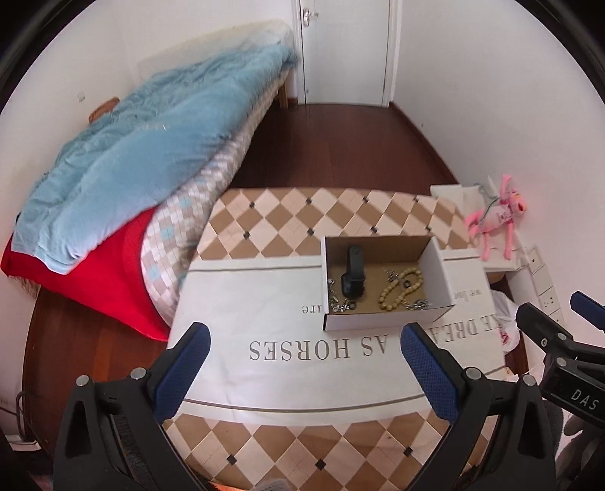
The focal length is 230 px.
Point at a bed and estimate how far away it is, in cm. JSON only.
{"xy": [196, 196], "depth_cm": 50.2}
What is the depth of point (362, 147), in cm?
144.3
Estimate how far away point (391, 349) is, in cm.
30.5
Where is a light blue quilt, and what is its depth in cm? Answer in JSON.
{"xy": [143, 151], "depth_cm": 38.2}
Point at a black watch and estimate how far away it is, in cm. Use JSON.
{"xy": [353, 278], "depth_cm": 32.2}
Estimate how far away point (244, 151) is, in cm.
70.9
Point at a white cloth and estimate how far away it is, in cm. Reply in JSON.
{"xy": [264, 302], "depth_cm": 35.8}
